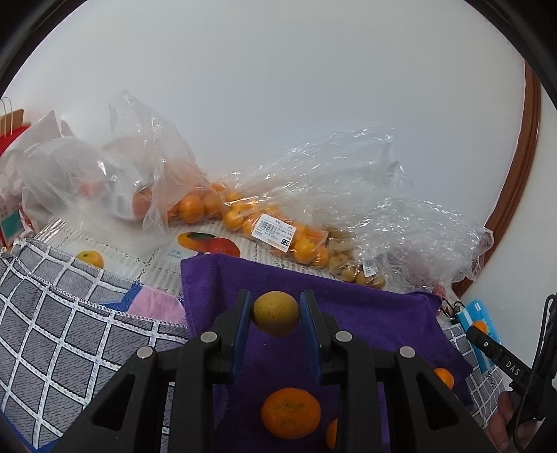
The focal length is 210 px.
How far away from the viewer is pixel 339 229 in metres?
0.334

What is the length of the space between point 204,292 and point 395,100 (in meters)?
0.421

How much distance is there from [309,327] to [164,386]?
6.6 cm

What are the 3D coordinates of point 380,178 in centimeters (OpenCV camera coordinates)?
(18.5, -11.3, 33.3)

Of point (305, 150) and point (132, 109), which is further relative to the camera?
point (305, 150)

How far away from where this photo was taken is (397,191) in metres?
0.339

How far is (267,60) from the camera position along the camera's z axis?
24.8 centimetres

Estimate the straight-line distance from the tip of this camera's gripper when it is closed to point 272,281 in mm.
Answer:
85

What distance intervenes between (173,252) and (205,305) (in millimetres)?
107

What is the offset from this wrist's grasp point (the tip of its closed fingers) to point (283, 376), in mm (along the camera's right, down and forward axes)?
(7, 79, 27)

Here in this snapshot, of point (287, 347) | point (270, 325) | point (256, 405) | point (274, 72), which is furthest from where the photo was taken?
point (274, 72)

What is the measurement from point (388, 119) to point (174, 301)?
0.425m

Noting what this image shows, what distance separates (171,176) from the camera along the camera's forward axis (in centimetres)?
21.1

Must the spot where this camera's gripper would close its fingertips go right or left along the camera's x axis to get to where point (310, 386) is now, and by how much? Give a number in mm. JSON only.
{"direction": "right", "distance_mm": 31}

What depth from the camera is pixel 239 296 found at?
0.358 ft

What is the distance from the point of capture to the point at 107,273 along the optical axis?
0.167 m

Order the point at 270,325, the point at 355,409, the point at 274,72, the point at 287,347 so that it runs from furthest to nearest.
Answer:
1. the point at 274,72
2. the point at 287,347
3. the point at 270,325
4. the point at 355,409

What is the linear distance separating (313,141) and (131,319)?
0.303 metres

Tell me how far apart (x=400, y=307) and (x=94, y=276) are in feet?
1.270

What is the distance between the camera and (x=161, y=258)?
0.715ft

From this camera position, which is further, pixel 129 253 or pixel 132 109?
pixel 129 253

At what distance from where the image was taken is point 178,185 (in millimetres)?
228

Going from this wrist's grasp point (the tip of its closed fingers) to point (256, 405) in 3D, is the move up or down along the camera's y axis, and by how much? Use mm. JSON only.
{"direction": "down", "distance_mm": 88}

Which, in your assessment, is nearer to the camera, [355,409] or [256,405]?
[355,409]

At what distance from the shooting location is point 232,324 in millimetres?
86

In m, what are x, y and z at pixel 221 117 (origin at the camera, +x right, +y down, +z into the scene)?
(-0.089, -0.205, 0.300)

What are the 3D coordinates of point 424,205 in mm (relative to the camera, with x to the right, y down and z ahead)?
(227, -56, 267)
